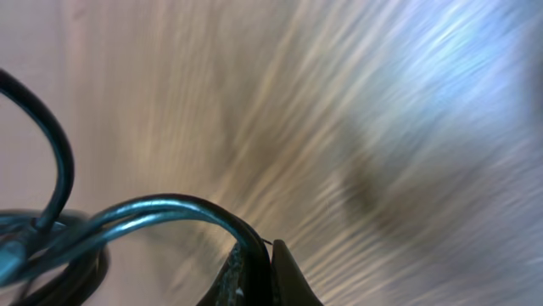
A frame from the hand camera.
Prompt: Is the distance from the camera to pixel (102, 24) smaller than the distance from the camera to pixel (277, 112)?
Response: Nope.

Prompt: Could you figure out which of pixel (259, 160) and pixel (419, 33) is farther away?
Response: Pixel (259, 160).

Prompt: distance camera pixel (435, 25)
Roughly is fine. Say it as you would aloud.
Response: Ten centimetres.

